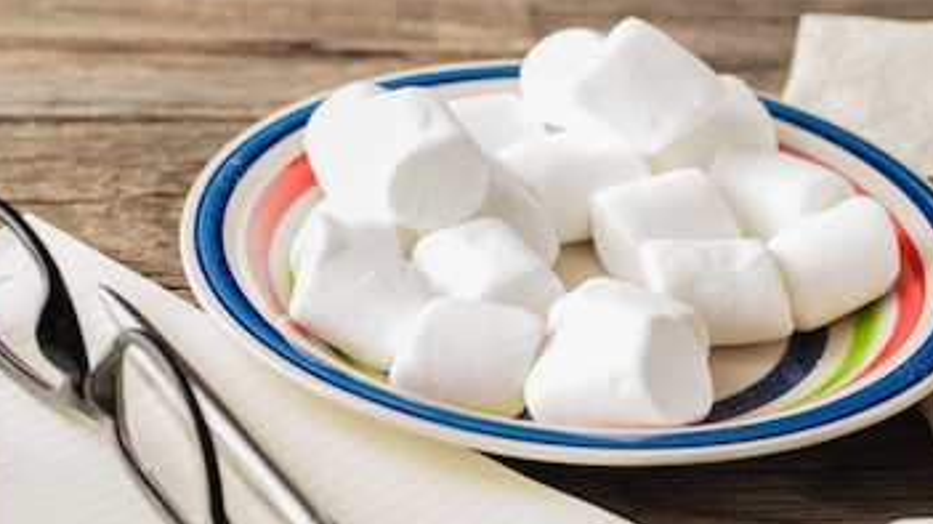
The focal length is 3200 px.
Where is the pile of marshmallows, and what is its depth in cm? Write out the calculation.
Position in the image: (554, 184)
Endpoints: (293, 243), (894, 227)
Size in pixels = sqrt((894 - 293)^2 + (243 - 227)^2) = 601 px
Physical size ≈ 15.0 cm
Distance from the camera = focal length * physical size / size in pixels = 3200 * 15.0 / 601 = 79.9 cm
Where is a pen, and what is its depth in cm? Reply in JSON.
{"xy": [248, 453], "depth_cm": 73.2}
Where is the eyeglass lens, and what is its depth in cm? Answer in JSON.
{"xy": [160, 434], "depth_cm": 74.2}
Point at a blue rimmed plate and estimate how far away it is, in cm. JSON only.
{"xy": [745, 376], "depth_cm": 79.5}
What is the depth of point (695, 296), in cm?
78.9
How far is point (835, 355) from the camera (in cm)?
80.6
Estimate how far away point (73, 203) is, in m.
0.872
